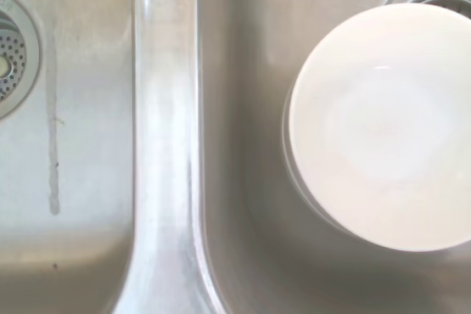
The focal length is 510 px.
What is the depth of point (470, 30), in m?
0.324
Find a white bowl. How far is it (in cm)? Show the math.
Location: (408, 106)
Endpoints: (408, 4), (408, 250)
Apparent span = 250 - 4 = 246 px
True span ~ 15.2 cm
Depth = focal length * true span / apparent span = 510 * 15.2 / 246 = 31.5 cm
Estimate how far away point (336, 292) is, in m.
0.388
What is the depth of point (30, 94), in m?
0.416
